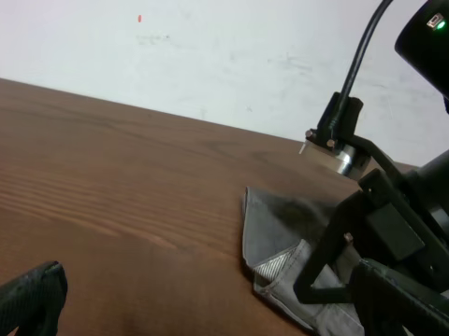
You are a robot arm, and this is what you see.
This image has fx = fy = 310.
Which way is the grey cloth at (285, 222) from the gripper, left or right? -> Right.
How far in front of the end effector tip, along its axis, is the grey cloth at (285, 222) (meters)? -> ~0.246 m.
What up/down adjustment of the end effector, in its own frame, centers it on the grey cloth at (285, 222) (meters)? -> Down: 0.159 m.
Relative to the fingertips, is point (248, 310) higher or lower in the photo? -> Lower.
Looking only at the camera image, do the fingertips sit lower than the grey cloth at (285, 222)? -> Yes.
